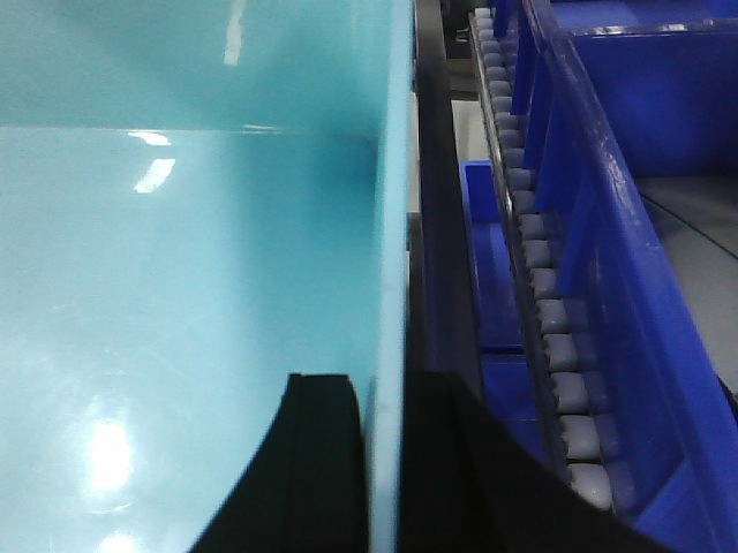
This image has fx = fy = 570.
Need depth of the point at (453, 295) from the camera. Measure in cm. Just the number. 40.1
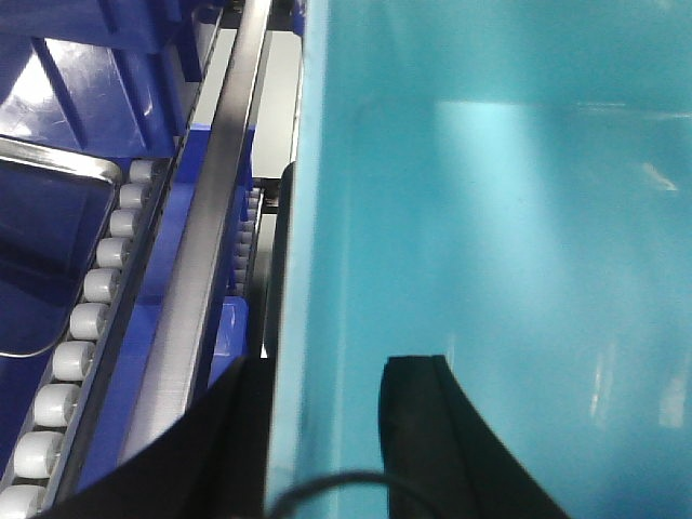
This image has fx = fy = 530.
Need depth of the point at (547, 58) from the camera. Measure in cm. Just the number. 22.1
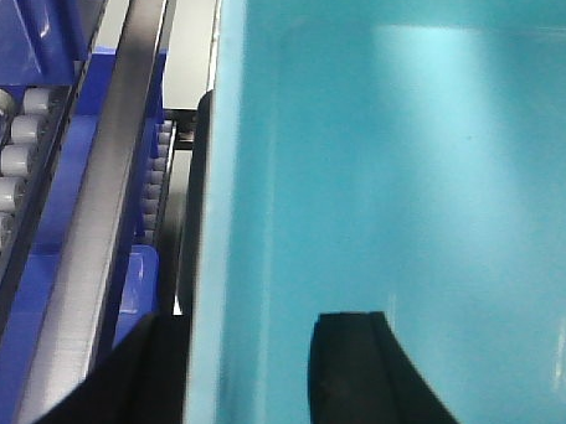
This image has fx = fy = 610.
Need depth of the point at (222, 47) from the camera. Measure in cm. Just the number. 12.6
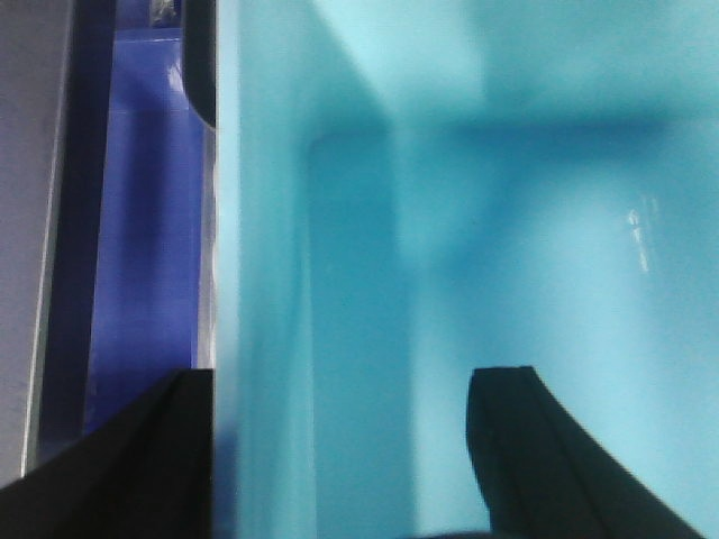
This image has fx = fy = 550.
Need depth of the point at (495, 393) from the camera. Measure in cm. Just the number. 10.0
